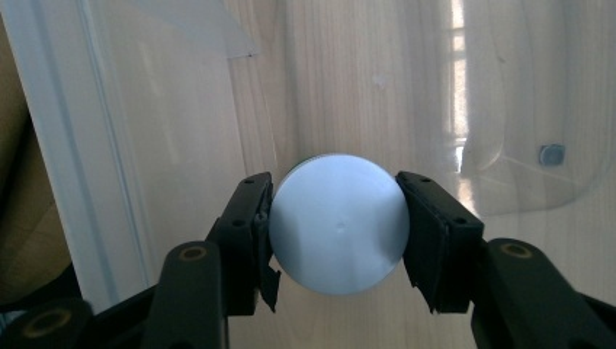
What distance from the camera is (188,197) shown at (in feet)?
0.52

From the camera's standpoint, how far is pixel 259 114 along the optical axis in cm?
15.0

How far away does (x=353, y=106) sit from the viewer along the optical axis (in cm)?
14.8

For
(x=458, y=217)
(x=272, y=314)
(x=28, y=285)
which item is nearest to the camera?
(x=458, y=217)

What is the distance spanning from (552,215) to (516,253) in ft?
0.41

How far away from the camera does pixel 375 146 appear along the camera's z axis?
0.15 m

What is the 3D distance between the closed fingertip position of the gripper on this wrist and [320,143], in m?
0.04

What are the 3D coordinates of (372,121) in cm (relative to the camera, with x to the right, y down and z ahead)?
(3.1, -2.5, 14.9)

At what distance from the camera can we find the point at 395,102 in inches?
5.80

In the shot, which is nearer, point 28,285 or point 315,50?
point 315,50

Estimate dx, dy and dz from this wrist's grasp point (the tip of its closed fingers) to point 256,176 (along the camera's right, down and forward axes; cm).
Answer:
(-2.6, -0.6, -0.7)

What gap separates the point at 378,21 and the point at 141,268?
6.71 inches

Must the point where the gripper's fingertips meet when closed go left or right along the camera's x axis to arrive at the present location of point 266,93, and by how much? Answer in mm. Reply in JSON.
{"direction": "left", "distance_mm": 28}

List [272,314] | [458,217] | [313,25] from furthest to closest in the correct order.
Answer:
[272,314] > [313,25] > [458,217]

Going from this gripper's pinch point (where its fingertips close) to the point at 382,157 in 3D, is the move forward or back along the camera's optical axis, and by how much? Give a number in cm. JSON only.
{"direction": "forward", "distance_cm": 4.0}

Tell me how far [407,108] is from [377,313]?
0.357 feet

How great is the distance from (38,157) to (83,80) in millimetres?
78

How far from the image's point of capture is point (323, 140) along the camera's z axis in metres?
0.15

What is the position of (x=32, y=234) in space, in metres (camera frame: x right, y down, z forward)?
(-0.191, 0.042, 0.218)

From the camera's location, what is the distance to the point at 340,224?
8.2 centimetres

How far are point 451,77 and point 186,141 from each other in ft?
0.42

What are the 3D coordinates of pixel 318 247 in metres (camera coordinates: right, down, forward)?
(0.003, 0.019, 0.083)

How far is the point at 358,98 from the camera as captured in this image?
0.484 ft

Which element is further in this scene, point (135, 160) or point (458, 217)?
point (135, 160)

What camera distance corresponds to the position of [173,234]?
0.16 metres

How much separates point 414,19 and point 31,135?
0.22 metres
